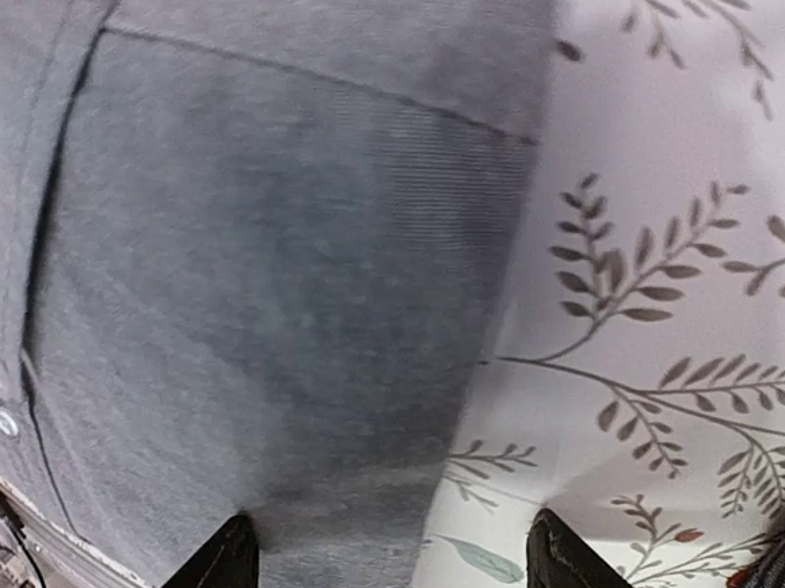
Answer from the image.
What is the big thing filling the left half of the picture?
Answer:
A grey garment, probably a shirt
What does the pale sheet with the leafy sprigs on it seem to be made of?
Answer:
It looks like a smooth woven fabric, perhaps cotton, with a printed pattern.
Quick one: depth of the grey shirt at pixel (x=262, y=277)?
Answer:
Roughly 8.4 centimetres.
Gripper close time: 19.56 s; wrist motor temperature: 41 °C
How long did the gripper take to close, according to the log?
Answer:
19.56 s
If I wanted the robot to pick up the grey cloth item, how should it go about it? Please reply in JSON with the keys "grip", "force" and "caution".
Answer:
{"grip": "pinch a fold or an edge of the fabric", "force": "gentle but firm enough not to slip", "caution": "avoid grabbing the patterned cloth underneath along with it"}
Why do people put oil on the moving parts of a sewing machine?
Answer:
Oil reduces friction and wear so the parts run smoothly.
